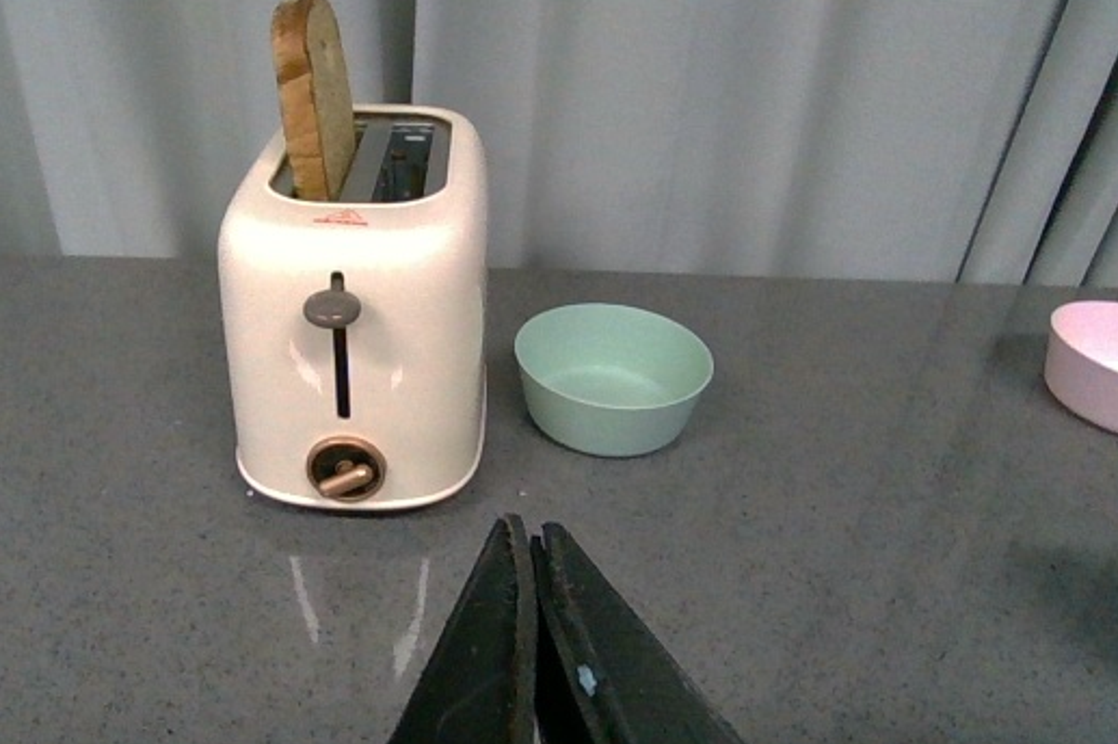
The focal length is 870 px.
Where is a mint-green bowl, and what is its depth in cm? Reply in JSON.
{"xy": [615, 377], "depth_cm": 57.7}
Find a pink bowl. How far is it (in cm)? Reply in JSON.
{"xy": [1101, 373], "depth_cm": 53.7}
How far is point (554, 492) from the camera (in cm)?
48.1
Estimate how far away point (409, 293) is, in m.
0.381
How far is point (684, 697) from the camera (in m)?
0.070
